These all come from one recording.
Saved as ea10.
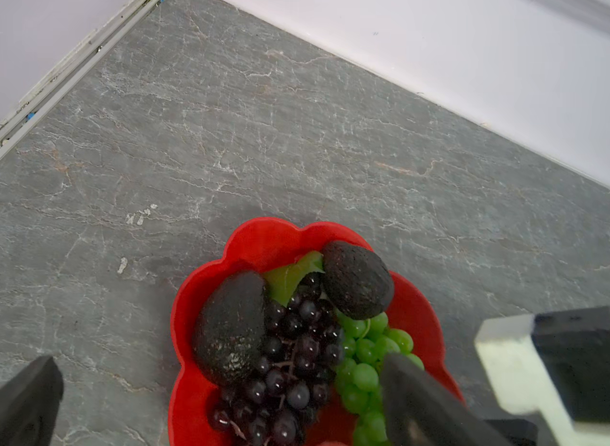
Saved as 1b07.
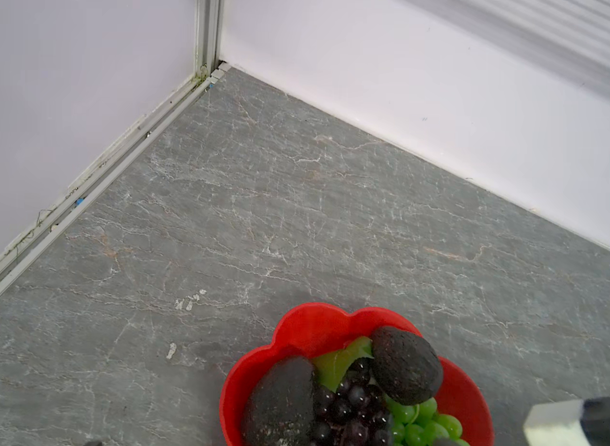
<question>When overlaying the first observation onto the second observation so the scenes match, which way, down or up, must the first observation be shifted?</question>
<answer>down</answer>
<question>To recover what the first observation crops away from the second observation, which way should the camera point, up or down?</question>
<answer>up</answer>
